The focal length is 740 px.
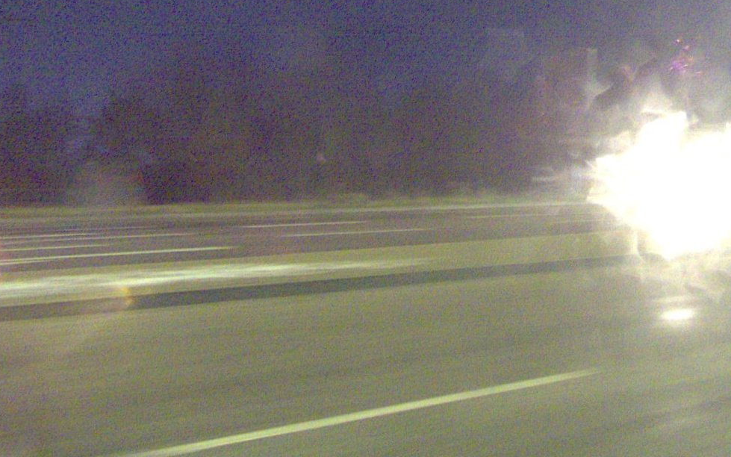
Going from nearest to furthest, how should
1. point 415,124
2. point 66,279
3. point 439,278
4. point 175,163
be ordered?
point 66,279
point 439,278
point 415,124
point 175,163

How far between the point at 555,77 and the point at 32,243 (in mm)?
24871

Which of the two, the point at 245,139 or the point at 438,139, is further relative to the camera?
the point at 438,139

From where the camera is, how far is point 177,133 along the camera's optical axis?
3852 centimetres

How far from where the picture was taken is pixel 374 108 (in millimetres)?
33319

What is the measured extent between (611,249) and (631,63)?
42.3m

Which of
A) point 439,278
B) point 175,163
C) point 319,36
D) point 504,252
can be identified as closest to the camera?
point 439,278

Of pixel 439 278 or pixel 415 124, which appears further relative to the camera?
pixel 415 124

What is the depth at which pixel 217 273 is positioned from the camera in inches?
310

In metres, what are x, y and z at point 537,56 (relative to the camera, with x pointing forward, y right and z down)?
(32.91, 7.92, -7.63)

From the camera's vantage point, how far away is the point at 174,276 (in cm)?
778

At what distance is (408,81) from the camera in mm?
35917

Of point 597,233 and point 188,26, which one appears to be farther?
point 188,26

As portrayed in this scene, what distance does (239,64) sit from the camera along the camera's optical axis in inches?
1577

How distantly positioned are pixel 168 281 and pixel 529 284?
3738 mm

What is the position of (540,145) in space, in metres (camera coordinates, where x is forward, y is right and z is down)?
(38.65, 9.40, -4.29)

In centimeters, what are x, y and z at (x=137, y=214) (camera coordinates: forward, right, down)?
(2225, -657, -42)

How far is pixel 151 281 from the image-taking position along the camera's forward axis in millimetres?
7506

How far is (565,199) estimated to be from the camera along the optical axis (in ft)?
94.3

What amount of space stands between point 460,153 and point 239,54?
12.4 metres

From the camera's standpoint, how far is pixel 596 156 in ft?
125

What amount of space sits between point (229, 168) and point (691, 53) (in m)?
32.3

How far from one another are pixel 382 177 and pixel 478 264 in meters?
24.6
